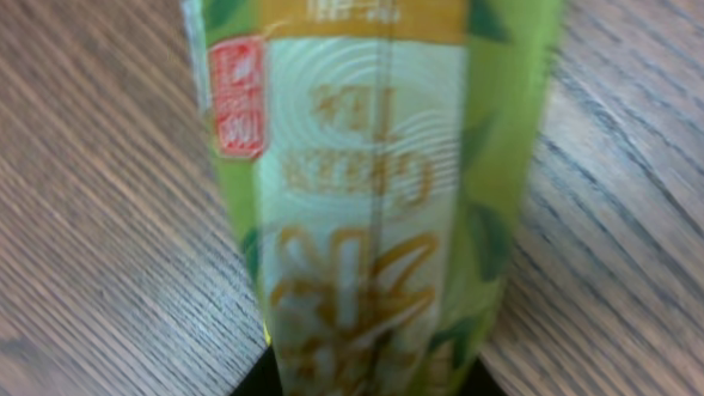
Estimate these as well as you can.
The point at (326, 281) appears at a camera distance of six centimetres.
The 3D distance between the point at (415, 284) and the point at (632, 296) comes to seven centimetres.
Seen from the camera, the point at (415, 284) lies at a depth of seven centimetres.
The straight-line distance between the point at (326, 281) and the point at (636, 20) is nine centimetres.
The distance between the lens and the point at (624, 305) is nine centimetres.
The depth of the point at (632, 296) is nine centimetres.
